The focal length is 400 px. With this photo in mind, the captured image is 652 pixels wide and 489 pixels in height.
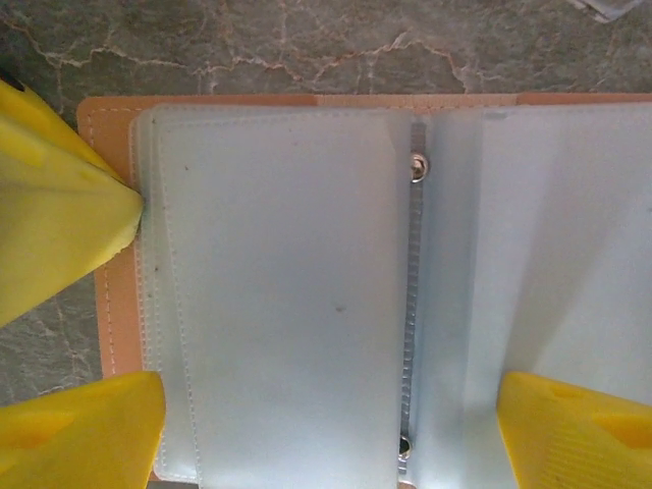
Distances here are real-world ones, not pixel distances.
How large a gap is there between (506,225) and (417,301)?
0.091ft

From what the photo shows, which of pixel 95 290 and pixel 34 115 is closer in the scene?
pixel 34 115

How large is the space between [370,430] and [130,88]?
0.100 metres

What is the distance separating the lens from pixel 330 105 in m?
0.092

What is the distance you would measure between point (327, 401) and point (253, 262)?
0.037m

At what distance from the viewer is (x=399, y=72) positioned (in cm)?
8.9

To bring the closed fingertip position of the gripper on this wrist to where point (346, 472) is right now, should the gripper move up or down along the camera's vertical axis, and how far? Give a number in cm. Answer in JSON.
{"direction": "down", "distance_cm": 2.1}

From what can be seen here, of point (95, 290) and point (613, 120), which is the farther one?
point (95, 290)

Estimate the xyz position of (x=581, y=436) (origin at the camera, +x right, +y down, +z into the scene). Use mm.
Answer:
(41, 32, 64)

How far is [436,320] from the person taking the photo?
0.094m

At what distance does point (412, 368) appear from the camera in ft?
0.330

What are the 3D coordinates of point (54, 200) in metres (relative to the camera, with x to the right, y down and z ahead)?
(-0.051, -0.008, 0.073)

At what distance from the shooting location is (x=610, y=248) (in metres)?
0.084

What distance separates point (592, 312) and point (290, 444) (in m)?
0.076

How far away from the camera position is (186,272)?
91mm

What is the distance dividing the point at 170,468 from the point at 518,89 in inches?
4.97

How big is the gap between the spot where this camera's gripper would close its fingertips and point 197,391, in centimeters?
3.3

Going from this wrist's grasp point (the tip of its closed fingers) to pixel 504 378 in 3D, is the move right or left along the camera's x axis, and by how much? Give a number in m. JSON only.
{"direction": "right", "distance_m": 0.039}

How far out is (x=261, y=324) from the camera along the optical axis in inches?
3.51

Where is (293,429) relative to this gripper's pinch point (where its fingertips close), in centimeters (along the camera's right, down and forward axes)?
(-0.9, 1.0, 0.1)

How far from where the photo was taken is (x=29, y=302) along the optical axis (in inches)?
2.97

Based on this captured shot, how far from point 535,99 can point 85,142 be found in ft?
0.352

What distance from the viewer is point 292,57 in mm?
90

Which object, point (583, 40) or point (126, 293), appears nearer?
point (583, 40)

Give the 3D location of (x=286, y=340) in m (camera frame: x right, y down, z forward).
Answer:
(-0.010, 0.022, 0.089)
